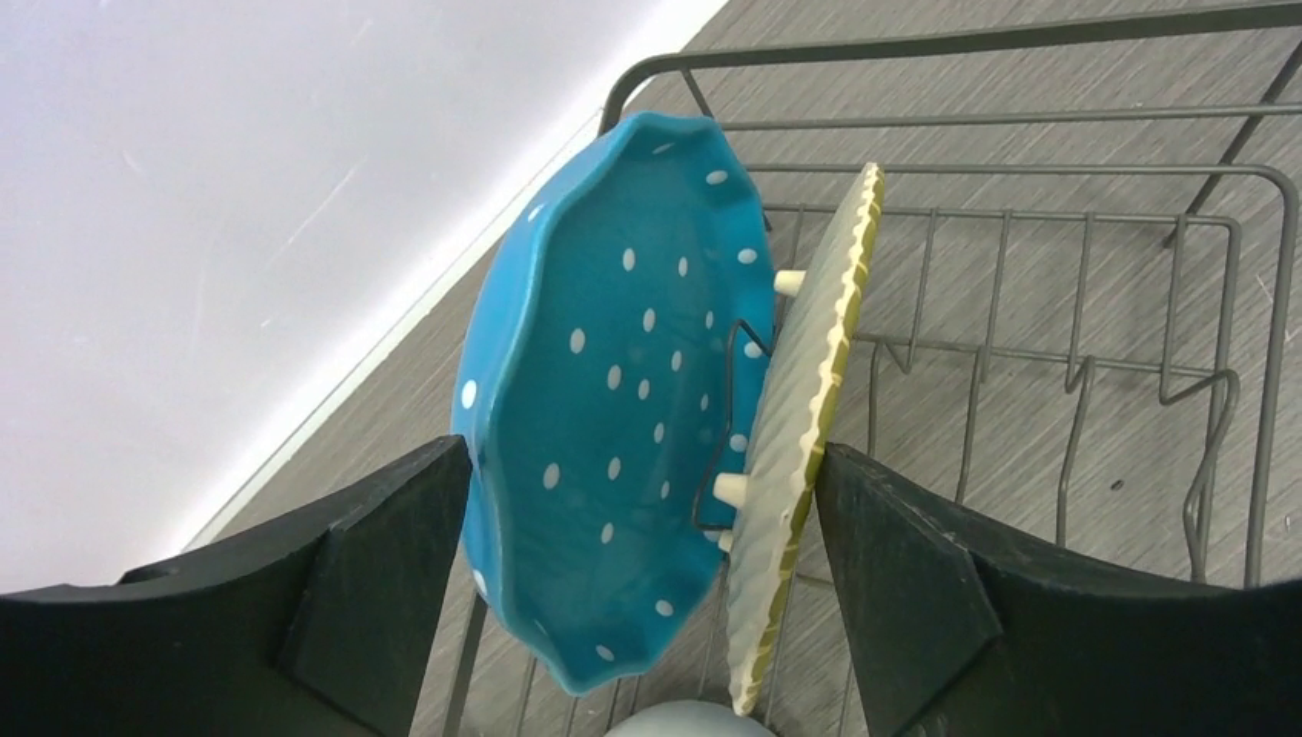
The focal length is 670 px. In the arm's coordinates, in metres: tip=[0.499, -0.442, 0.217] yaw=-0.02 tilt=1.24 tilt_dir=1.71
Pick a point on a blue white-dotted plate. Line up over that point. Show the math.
Blue white-dotted plate: pixel (630, 272)
Where the gripper would land: (808, 527)
Gap right in the image ~ -0.026 m
Gap up in the image ~ 0.073 m
Image right, in the arm's axes = (cos(yaw), sin(yaw)) = (cos(-0.02), sin(-0.02)) = (1.000, -0.020)
Image up, in the arm's axes = (-sin(yaw), cos(yaw)) = (0.020, 1.000)
Move = gap right * image right + gap up * image up = -0.026 * (1.000, -0.020) + 0.073 * (0.020, 1.000) = (-0.025, 0.074) m
Target = tip + move = (0.499, -0.442) + (-0.025, 0.074) = (0.474, -0.368) m
Length of the move = sqrt((-0.025)**2 + 0.074**2) = 0.078 m
Lined up already (within 0.02 m)? 0.078 >= 0.02, so no
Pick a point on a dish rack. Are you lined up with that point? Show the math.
Dish rack: pixel (1178, 376)
Where the gripper would land: (808, 527)
Gap right in the image ~ 0.153 m
Gap up in the image ~ 0.053 m
Image right, in the arm's axes = (cos(yaw), sin(yaw)) = (cos(-0.02), sin(-0.02)) = (1.000, -0.020)
Image up, in the arm's axes = (-sin(yaw), cos(yaw)) = (0.020, 1.000)
Move = gap right * image right + gap up * image up = 0.153 * (1.000, -0.020) + 0.053 * (0.020, 1.000) = (0.154, 0.050) m
Target = tip + move = (0.499, -0.442) + (0.154, 0.050) = (0.653, -0.392) m
Length of the move = sqrt(0.154**2 + 0.050**2) = 0.162 m
Lined up (within 0.02 m)? 0.162 >= 0.02, so no
